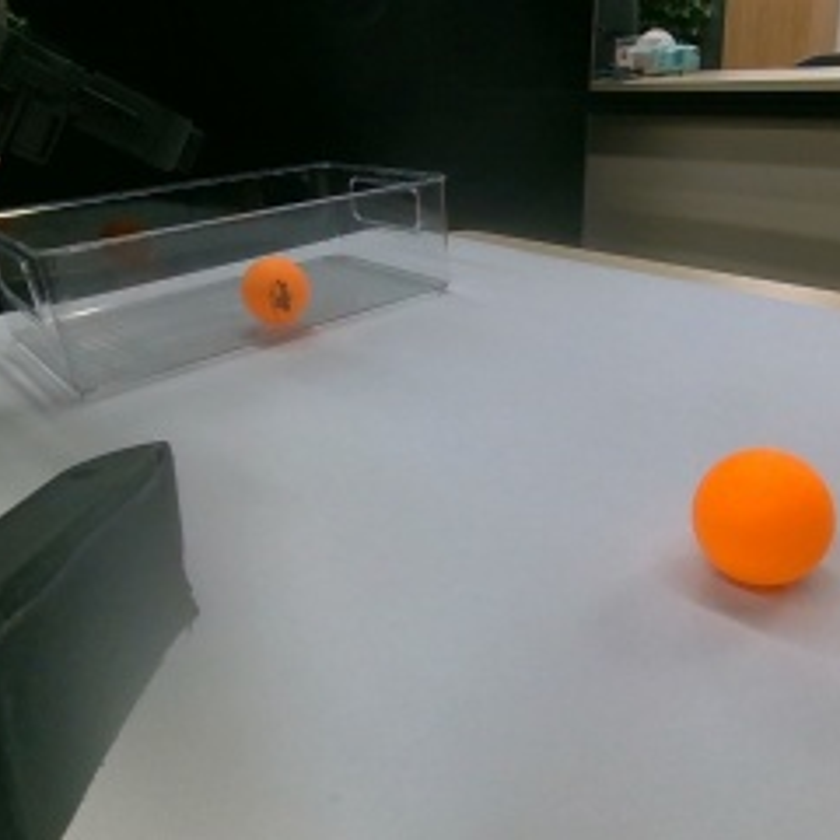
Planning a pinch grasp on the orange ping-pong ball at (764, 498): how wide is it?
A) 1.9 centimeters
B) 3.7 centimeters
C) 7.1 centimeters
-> B)
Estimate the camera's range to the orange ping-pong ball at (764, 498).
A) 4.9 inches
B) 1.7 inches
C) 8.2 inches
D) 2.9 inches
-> C)
